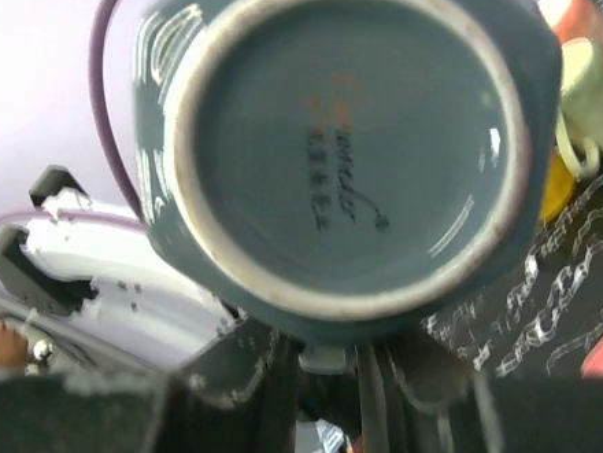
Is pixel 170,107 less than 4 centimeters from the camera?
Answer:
no
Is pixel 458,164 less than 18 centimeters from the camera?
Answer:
yes
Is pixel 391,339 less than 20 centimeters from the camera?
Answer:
yes
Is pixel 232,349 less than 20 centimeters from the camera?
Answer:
yes
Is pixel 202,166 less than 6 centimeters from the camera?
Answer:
no
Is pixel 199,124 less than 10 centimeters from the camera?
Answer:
yes
